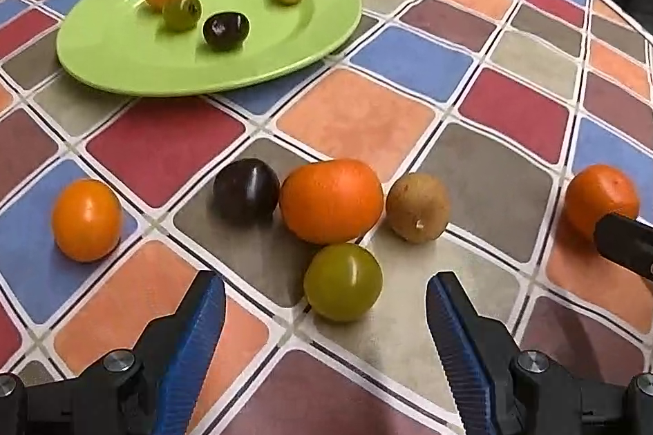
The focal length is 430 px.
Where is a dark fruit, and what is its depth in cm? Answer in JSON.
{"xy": [247, 186], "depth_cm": 16.7}
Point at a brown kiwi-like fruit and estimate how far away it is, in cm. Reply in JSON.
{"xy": [417, 205], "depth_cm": 16.1}
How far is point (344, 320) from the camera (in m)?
0.143
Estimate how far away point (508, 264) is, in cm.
17.0
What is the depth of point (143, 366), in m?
0.076
